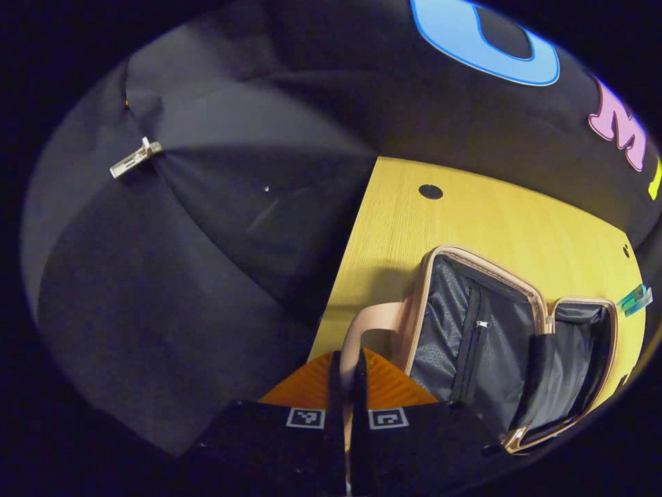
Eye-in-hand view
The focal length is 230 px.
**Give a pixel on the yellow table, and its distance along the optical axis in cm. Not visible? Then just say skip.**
494,214, 38.8 cm

